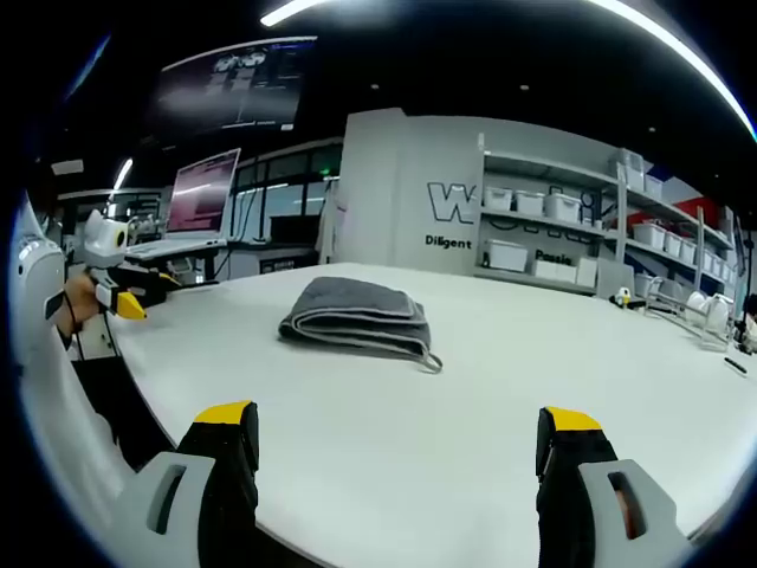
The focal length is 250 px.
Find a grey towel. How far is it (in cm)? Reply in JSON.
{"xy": [337, 310], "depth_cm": 30.2}
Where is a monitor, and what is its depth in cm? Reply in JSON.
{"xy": [204, 182], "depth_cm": 51.0}
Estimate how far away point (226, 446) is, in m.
0.061
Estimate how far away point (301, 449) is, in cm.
14.6
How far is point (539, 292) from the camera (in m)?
0.926
